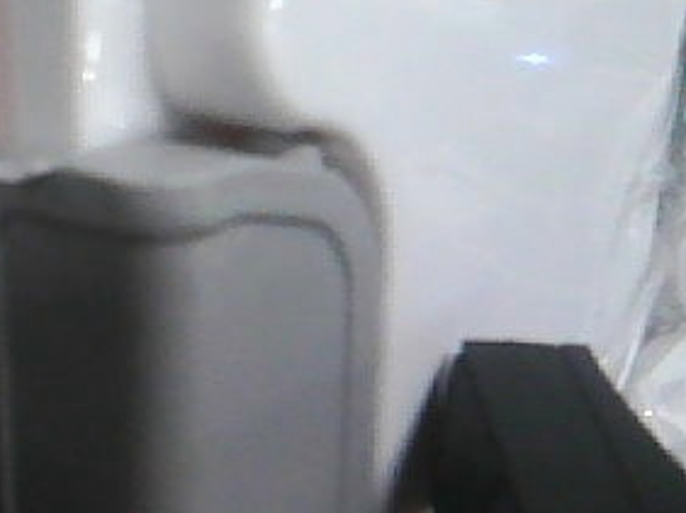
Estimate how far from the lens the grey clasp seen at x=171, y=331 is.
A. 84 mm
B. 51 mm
A.
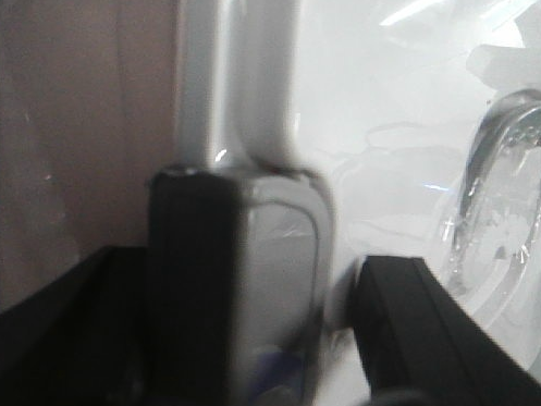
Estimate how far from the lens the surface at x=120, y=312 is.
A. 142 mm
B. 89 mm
B.
